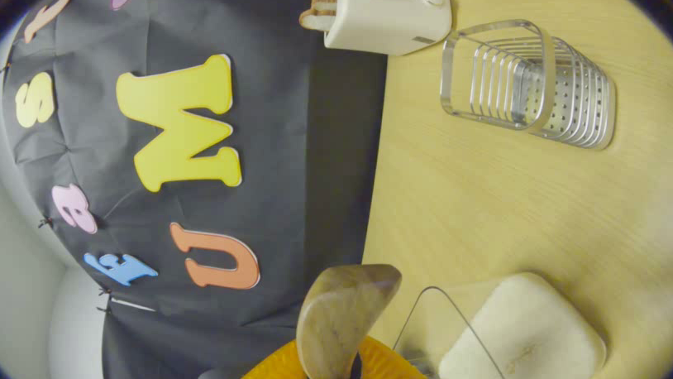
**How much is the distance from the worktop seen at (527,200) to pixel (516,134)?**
About 87mm

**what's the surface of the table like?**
it's a pale yellowish tan with a faint wood grain.

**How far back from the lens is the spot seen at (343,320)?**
About 88mm

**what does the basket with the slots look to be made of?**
it looks like it's made of shiny silver metal.

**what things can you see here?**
colorful letters on a black sheet, a slotted basket, a white toaster-like thing, a pale rounded board-like thing and a table

